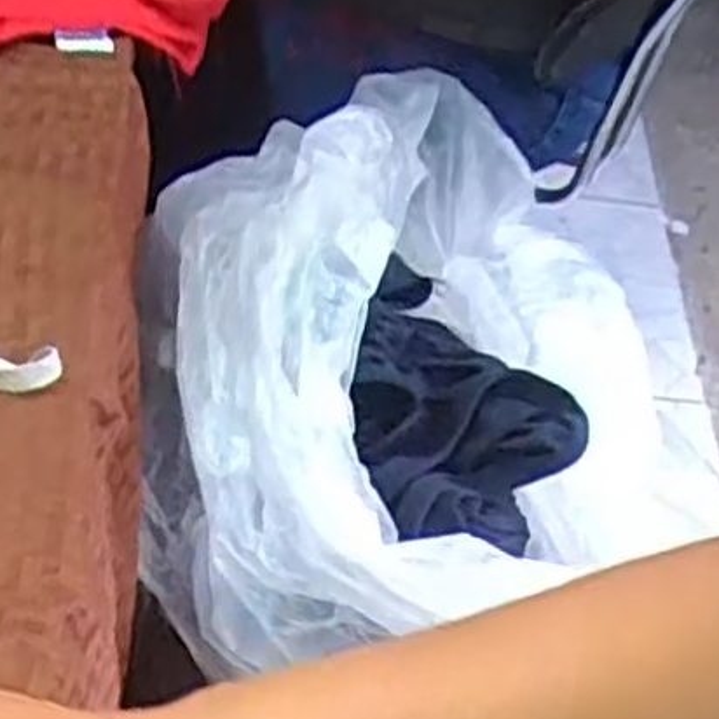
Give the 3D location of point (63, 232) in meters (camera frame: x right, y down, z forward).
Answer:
(-0.143, -0.061, 0.566)

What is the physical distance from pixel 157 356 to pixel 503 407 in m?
0.216

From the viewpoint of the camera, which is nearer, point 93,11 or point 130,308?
point 130,308

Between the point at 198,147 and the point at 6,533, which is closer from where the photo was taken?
the point at 6,533

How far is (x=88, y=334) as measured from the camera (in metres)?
0.513

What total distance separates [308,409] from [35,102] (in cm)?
27.0

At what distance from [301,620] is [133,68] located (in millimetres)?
347

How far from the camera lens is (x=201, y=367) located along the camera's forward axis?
597 millimetres

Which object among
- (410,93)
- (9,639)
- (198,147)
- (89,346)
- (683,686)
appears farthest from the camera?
(410,93)

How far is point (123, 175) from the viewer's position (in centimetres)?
63.4

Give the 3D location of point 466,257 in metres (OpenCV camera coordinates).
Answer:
(0.085, -0.080, 0.969)

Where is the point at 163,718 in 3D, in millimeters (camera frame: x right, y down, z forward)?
(-51, 93, 296)

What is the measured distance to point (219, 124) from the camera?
31.78 inches

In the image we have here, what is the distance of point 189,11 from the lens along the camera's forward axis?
0.774 m

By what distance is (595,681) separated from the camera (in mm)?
300

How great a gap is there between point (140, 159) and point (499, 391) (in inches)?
10.31

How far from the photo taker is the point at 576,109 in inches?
39.60

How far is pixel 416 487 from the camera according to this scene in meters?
0.667

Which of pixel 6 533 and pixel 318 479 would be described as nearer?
pixel 6 533

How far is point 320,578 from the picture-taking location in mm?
529

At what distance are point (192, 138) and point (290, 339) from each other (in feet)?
0.886

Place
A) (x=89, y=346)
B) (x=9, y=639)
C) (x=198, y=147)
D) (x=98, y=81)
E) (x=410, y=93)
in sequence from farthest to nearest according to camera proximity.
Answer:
(x=410, y=93), (x=198, y=147), (x=98, y=81), (x=89, y=346), (x=9, y=639)

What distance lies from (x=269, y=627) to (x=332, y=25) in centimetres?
52.3
